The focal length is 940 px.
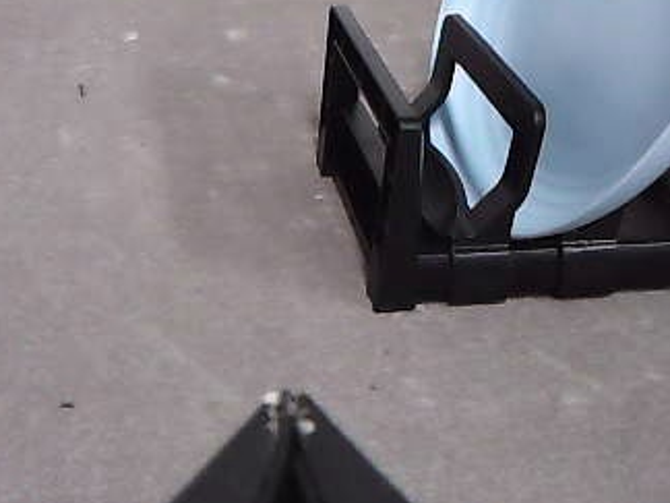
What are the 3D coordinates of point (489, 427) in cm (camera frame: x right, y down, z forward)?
(4.9, 5.6, 30.5)

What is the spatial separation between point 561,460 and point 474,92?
0.606 feet

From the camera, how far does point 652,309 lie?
36.4 centimetres

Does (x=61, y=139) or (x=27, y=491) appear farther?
(x=61, y=139)

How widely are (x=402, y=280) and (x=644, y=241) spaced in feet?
0.315

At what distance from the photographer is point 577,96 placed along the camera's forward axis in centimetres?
37.5

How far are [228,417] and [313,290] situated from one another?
0.076m

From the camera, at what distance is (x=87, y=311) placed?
0.338 meters

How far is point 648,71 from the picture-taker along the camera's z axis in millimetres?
339

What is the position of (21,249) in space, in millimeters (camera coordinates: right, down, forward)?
(-124, -1, 366)

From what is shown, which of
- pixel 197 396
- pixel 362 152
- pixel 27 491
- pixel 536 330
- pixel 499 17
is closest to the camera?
pixel 27 491

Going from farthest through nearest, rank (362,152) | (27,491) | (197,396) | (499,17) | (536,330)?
(499,17) → (362,152) → (536,330) → (197,396) → (27,491)

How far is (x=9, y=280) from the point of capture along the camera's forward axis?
0.350 m

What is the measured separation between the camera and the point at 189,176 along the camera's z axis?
42.5cm

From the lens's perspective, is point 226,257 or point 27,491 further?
point 226,257

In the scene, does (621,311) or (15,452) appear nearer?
(15,452)

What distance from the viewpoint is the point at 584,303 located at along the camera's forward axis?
0.365 meters

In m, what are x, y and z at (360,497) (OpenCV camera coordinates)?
(0.003, 0.026, 0.098)

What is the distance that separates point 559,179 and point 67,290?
7.45 inches

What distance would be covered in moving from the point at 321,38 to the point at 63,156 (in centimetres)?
20.4

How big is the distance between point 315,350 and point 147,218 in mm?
108

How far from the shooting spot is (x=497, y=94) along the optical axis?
1.187ft

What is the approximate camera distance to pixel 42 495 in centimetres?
26.5
